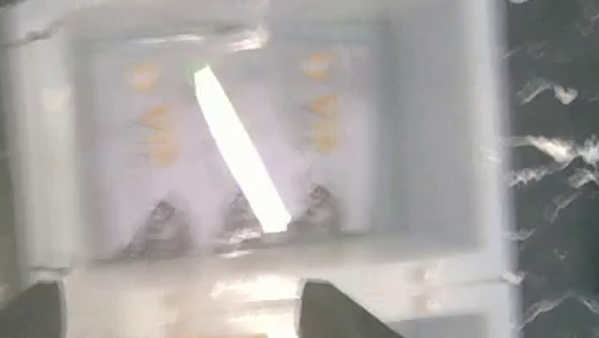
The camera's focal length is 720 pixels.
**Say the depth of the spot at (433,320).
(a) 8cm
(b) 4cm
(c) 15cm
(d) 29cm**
d

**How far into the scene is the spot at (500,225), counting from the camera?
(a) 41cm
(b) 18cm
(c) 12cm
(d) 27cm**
d

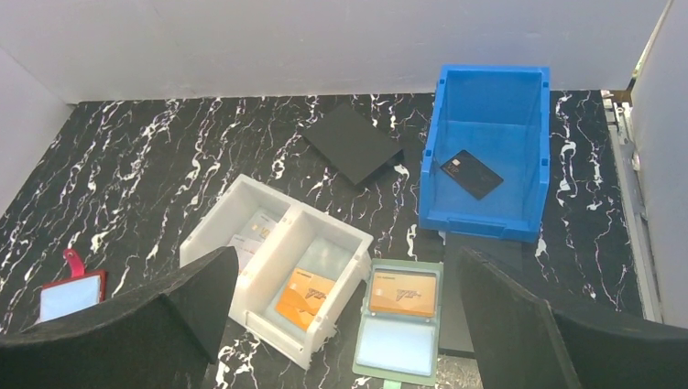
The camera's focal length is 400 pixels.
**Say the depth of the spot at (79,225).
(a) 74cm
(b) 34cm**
a

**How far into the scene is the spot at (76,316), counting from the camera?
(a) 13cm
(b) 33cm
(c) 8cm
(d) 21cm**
c

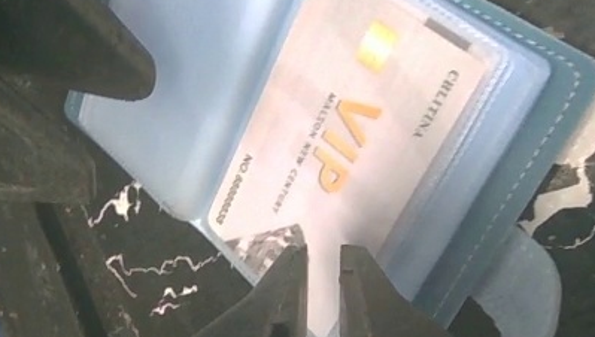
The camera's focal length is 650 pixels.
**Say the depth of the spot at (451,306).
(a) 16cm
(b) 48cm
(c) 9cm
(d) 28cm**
a

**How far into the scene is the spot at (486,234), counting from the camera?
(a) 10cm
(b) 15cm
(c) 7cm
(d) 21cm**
b

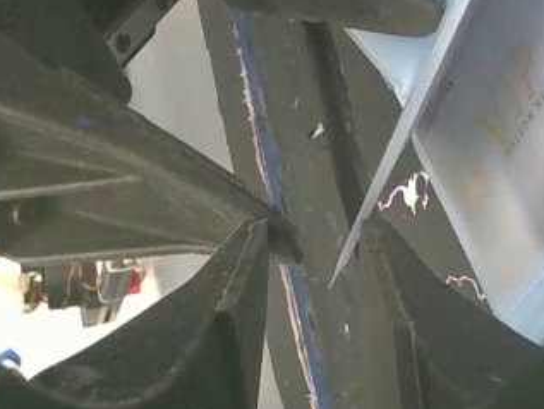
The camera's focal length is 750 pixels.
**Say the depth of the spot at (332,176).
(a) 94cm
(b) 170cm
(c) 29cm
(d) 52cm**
c

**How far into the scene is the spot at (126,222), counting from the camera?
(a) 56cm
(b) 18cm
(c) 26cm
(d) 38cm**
b

